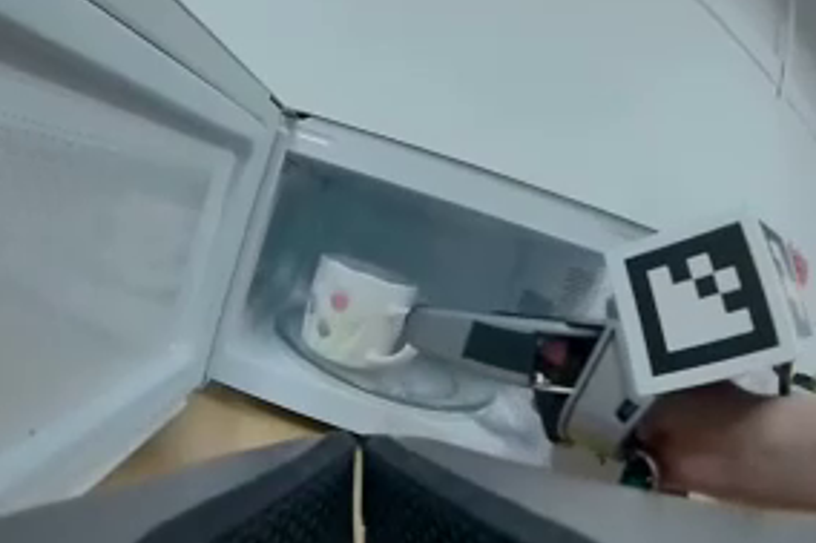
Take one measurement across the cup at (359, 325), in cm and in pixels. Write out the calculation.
Actual size ≈ 9.6 cm
Edges: (359, 262), (359, 366)
Apparent size = 366 − 262 = 104 px
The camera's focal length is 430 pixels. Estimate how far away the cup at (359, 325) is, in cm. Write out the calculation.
Distance = focal length × actual size ÷ apparent size = 430 × 9.6 ÷ 104 = 39.7 cm
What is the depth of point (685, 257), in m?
0.152
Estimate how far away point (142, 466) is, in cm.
24.3
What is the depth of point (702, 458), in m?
0.150
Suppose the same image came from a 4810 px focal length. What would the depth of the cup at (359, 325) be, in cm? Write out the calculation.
Distance = focal length × actual size ÷ apparent size = 4810 × 9.6 ÷ 104 = 444.0 cm
